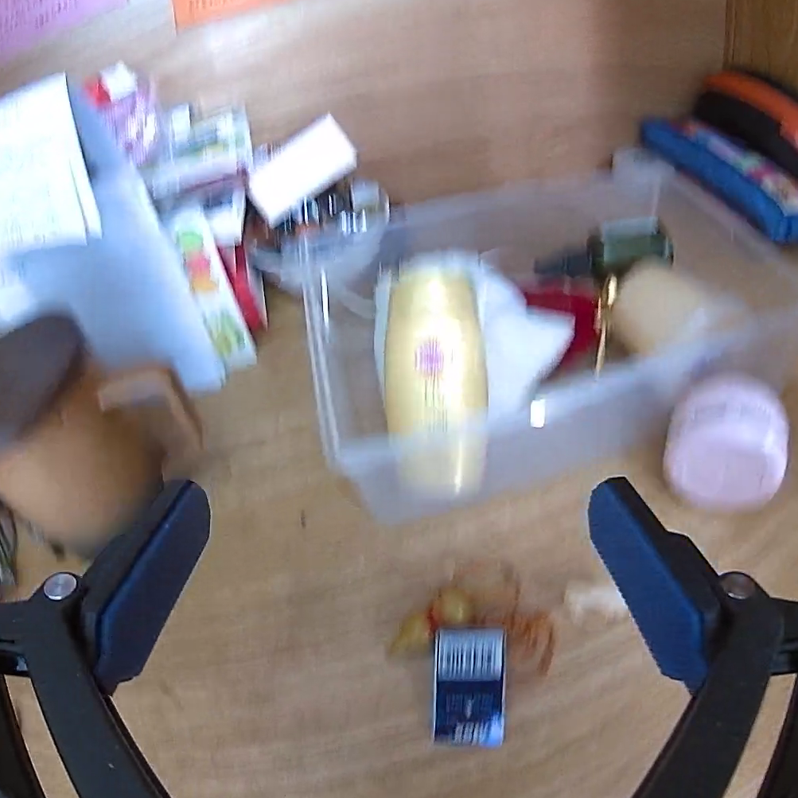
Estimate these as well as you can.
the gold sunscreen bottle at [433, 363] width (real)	5 cm
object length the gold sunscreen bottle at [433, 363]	10 cm
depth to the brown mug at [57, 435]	16 cm
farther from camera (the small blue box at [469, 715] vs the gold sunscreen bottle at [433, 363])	the gold sunscreen bottle
